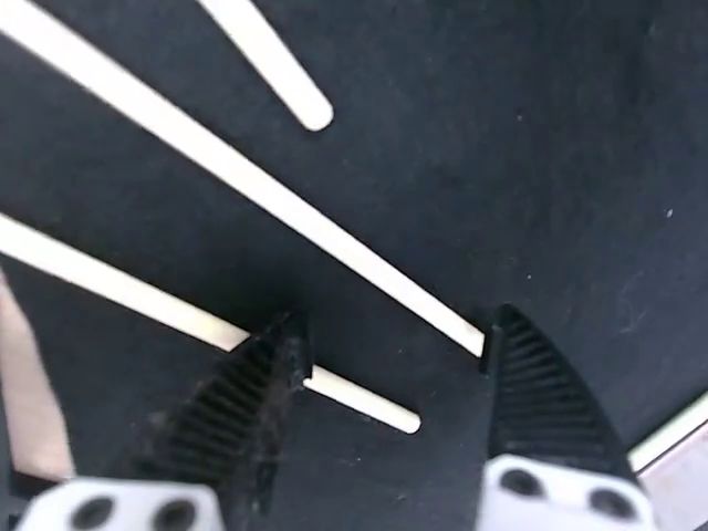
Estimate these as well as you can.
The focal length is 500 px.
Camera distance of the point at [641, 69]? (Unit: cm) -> Close to 11.3 cm.
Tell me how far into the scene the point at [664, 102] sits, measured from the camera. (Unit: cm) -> Roughly 11.9 cm.
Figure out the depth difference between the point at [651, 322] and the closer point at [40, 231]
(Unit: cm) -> 5.7 cm.
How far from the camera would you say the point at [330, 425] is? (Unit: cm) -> The camera is 15.1 cm from the point at [330, 425].
